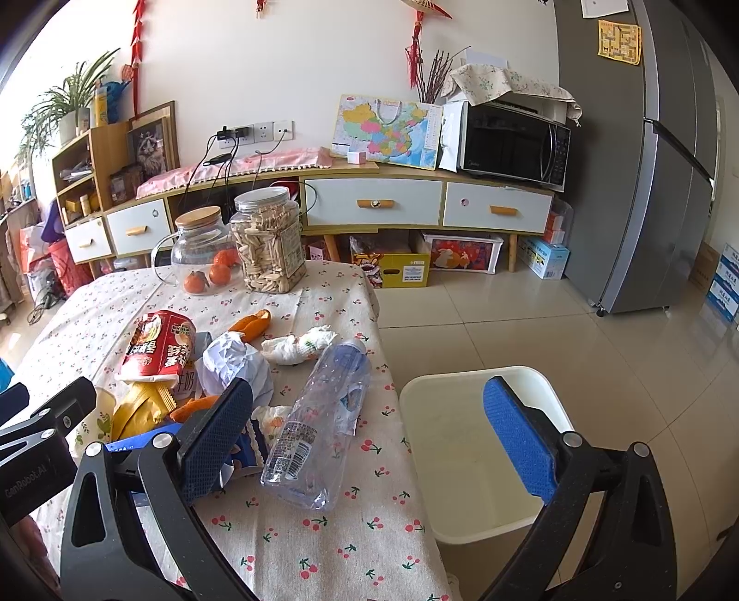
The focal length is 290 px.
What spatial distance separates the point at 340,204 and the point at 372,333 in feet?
2.220

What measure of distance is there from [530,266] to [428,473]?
44.27 inches

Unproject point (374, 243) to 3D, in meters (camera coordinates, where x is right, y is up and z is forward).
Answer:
(0.018, 0.222, 1.075)

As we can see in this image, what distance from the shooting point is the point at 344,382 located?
0.235 m

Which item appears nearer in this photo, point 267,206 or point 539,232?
point 267,206

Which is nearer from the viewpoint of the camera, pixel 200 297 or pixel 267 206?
pixel 267 206

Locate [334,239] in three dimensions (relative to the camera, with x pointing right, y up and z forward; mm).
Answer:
(-129, 228, 1031)

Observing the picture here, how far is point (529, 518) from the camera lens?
189 mm

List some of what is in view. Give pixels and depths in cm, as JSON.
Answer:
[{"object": "bin", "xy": [467, 458], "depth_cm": 43.8}]

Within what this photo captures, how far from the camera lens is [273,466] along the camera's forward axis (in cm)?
15.9

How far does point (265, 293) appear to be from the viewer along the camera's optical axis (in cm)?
42.8

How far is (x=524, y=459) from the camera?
69 millimetres

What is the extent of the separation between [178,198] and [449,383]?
43.51 inches

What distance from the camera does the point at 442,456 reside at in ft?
1.463

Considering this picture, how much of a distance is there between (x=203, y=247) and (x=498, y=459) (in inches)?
24.65

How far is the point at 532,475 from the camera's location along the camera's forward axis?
0.063 m

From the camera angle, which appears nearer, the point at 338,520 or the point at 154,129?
the point at 338,520

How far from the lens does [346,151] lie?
100.0 cm
